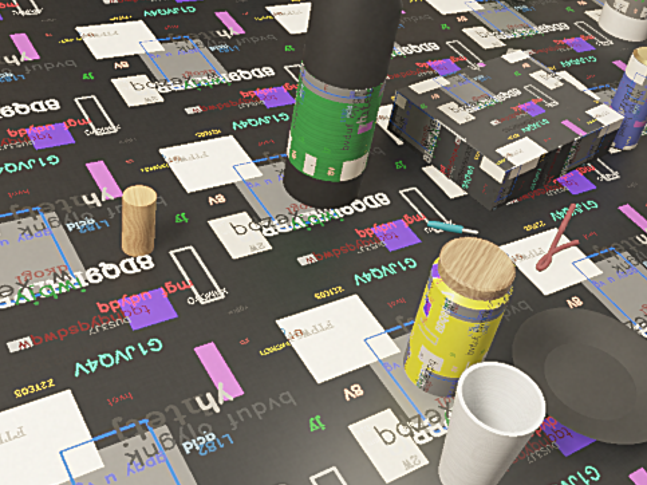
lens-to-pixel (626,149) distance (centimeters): 112.1
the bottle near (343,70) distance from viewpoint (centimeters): 82.0
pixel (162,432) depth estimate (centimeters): 70.2
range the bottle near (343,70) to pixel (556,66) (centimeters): 57.7
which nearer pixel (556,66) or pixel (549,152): pixel (549,152)
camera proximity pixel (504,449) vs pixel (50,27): pixel (504,449)
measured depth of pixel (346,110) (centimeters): 85.1
